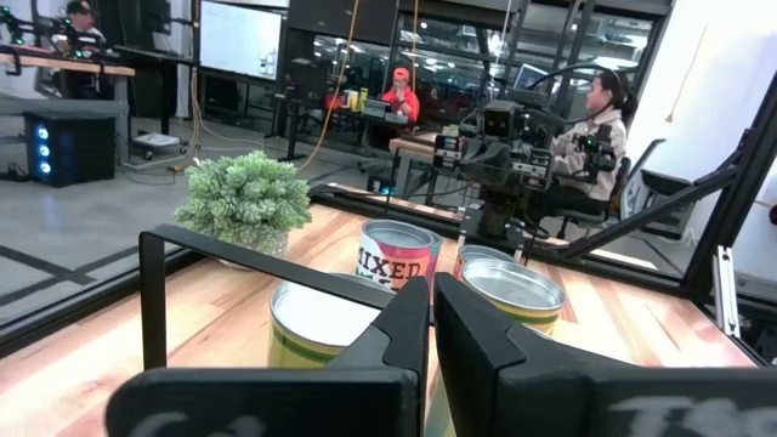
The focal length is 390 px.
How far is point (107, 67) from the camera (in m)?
2.814
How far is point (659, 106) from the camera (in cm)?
413.6
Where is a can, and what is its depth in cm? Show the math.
Location: (395, 249)
Edges: (360, 250), (429, 261)
Span in the image = √((429 − 360)² + (261 − 250)²) = 70 px
Actual span ≈ 4.8 cm
Distance from the camera = focal length × actual span ÷ span in the image = 390 × 4.8 ÷ 70 = 26.7 cm
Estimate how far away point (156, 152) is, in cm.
402.1
